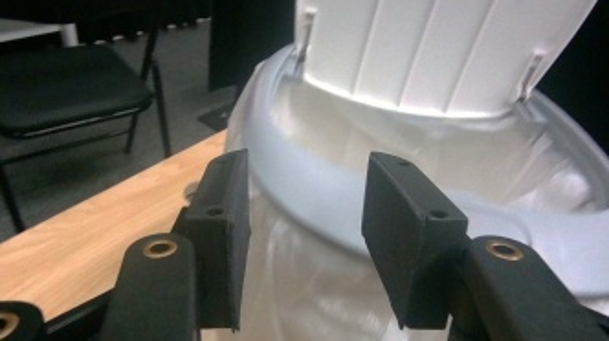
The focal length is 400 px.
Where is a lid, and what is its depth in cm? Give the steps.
Pixel: (435, 32)
Opposite edges: (298, 34), (573, 34)
Apparent span = 573 - 298 = 275 px
Actual span ~ 16.3 cm
Distance = focal length * actual span / apparent span = 400 * 16.3 / 275 = 23.7 cm
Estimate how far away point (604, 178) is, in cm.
19.5
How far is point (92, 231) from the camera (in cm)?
43.7
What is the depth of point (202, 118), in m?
1.747
